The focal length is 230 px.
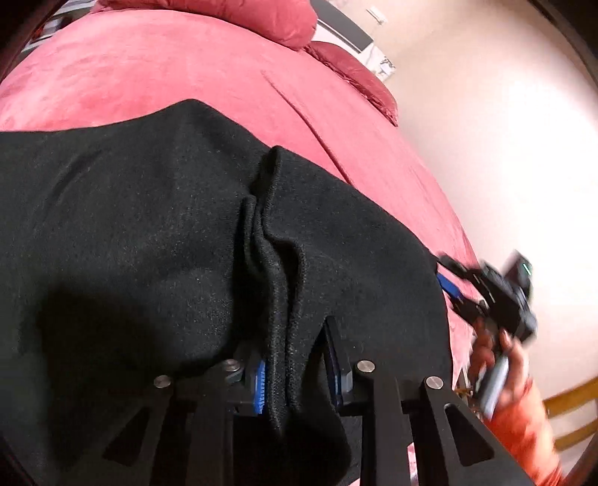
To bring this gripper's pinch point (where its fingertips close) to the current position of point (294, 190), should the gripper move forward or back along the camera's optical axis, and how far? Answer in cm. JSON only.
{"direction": "forward", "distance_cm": 2.4}

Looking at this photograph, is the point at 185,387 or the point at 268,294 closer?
the point at 185,387

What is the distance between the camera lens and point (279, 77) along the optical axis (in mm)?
343

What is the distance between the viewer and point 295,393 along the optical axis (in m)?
0.091

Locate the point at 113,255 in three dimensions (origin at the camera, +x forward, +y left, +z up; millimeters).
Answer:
(88, 91, 2)

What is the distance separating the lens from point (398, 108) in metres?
1.727

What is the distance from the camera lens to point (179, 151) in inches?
5.13

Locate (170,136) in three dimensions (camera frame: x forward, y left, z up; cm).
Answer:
(12.9, 8.9, 8.8)

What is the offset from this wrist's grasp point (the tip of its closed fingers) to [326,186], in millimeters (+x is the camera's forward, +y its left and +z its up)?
(34, -23, 89)

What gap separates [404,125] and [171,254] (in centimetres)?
233.8

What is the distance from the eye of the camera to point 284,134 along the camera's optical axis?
0.243 m

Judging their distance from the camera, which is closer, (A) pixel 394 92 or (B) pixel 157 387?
(B) pixel 157 387

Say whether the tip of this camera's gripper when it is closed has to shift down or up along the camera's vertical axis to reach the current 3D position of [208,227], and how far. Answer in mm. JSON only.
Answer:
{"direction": "up", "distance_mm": 53}

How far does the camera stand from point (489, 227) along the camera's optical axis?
1380 millimetres

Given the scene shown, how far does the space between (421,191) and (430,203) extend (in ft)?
0.211

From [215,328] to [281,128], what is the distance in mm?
238

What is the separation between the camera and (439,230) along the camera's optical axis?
552mm

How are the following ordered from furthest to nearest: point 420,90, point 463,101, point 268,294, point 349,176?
point 420,90, point 463,101, point 349,176, point 268,294

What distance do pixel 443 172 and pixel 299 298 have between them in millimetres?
2088

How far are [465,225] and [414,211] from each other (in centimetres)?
160.5

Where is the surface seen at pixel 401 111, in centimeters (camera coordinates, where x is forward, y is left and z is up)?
(171.5, -101.9, 143.4)

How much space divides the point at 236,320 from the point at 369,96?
130.6 cm

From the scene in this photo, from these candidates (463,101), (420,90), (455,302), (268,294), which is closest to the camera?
(268,294)

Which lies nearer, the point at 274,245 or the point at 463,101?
the point at 274,245

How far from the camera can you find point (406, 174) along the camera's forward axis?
565mm

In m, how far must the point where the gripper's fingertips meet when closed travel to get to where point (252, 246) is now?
0.049

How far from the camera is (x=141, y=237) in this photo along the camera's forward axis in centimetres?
10.0
